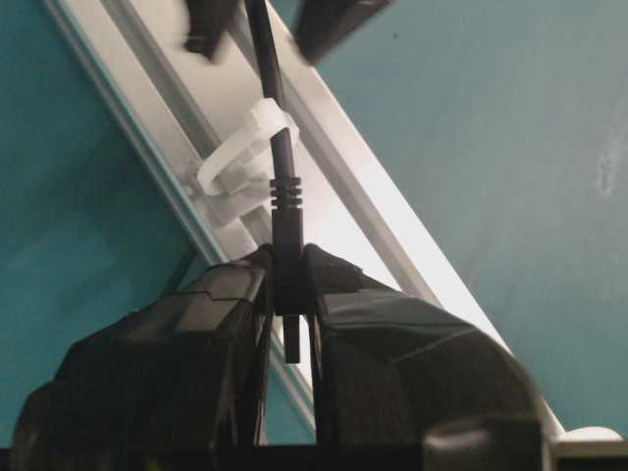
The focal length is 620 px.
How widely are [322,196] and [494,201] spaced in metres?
0.078

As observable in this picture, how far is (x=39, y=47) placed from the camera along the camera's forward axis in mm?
212

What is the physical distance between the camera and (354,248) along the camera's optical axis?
18.2cm

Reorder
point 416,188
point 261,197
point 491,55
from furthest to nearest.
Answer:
1. point 491,55
2. point 416,188
3. point 261,197

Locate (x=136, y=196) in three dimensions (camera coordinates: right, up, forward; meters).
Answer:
(-0.054, 0.011, 0.205)

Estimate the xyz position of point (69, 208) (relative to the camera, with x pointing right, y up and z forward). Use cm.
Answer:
(-7.4, 0.7, 19.9)

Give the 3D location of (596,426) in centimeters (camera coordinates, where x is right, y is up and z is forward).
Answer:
(10.0, -6.7, 21.2)

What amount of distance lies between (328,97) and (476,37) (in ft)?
0.292

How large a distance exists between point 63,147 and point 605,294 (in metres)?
0.197

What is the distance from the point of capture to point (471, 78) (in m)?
0.240

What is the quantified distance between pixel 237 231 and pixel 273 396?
55 mm

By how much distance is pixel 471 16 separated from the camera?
24.8 cm

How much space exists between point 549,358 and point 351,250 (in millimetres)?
88

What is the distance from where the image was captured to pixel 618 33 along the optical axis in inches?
10.29

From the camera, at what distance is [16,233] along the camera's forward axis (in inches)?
7.63

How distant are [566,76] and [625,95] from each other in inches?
1.06

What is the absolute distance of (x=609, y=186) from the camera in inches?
9.48

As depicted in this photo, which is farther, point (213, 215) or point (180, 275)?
point (180, 275)

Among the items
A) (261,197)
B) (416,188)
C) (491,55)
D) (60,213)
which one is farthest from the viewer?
(491,55)

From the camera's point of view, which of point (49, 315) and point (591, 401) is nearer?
point (49, 315)

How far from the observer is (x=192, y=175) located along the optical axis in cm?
17.6

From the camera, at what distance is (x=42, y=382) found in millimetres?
183

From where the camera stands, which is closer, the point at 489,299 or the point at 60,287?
the point at 60,287
